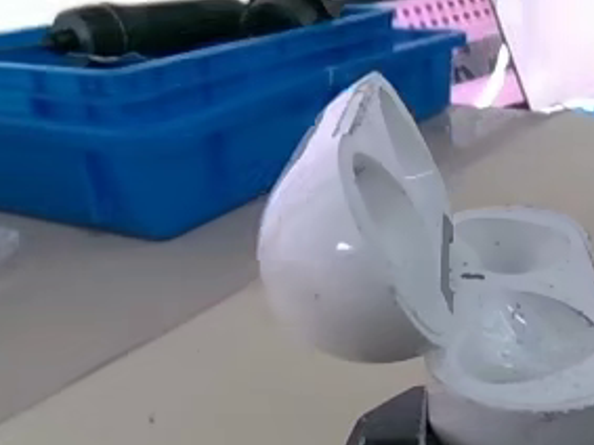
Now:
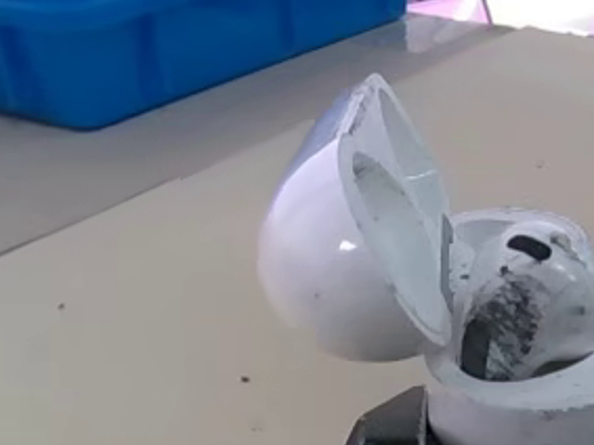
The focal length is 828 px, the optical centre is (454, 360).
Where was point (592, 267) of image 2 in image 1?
moved
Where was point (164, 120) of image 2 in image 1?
[233, 226]
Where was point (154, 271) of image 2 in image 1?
[239, 380]
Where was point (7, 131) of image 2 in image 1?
[91, 243]
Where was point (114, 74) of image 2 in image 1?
[188, 187]
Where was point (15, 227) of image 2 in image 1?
[108, 340]
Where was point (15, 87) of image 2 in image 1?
[98, 203]
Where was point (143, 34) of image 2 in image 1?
[214, 148]
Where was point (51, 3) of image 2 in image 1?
[132, 127]
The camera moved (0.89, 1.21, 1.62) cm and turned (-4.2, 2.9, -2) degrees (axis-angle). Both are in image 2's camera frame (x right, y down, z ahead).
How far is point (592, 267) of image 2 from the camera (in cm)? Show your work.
Match in image 1: it moved, so can't triangulate
Estimated depth ≈ 7.7 cm
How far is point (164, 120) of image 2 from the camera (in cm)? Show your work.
Match in image 1: (233, 226)
Lens distortion: small
Without the rotation = (233, 226) rotated by (4.2, -2.9, 2) degrees = (190, 152)
Disparity in y = 152 - 120 = 32 px
Pixels from centre = 152 - 360 = -208 px
Depth = (focal length * move down - pixels from centre * move ahead) / disparity = (828 * 1.21 - (-208) * 1.62) / 32 = (1001.88 - (-336.96)) / 32 = 1338.84 / 32 = 41.8 cm
